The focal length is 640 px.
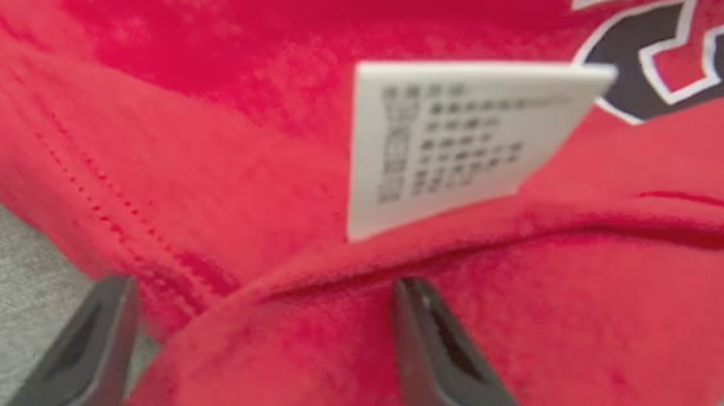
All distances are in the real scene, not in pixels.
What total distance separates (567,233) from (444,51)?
0.054 meters

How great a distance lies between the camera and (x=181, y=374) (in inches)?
3.65

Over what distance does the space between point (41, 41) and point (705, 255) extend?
0.430 ft

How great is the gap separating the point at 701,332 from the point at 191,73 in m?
0.107

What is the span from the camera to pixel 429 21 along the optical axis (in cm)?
14.8

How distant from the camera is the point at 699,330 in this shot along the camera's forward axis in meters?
0.116

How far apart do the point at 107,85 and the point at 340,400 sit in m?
0.074

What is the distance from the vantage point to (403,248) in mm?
100

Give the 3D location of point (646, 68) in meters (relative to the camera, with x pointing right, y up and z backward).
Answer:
(0.064, 0.031, -0.164)

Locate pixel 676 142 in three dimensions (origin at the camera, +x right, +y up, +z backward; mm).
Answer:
(59, 11, -135)

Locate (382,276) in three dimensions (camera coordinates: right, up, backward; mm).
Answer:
(3, -12, -106)

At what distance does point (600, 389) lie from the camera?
109mm

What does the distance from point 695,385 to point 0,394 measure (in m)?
0.119

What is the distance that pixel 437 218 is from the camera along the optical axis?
0.101m

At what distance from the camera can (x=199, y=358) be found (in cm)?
9.4

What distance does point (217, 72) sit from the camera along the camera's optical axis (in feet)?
0.449

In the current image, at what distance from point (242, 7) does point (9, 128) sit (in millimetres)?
54

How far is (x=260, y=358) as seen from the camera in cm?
9.7
